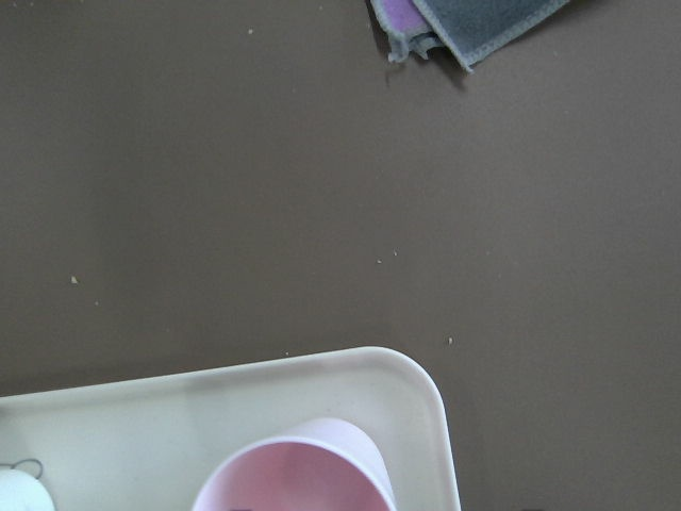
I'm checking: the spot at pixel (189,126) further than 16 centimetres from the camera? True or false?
true
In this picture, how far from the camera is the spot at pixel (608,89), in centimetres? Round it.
Looks like 25 centimetres.
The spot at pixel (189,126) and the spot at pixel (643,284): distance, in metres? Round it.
Around 0.25 metres, point to point.
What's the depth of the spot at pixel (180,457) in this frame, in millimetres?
256 millimetres from the camera.
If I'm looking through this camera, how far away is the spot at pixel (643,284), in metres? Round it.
Roughly 0.24 metres from the viewpoint.
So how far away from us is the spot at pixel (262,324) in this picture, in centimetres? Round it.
Roughly 26 centimetres from the viewpoint.
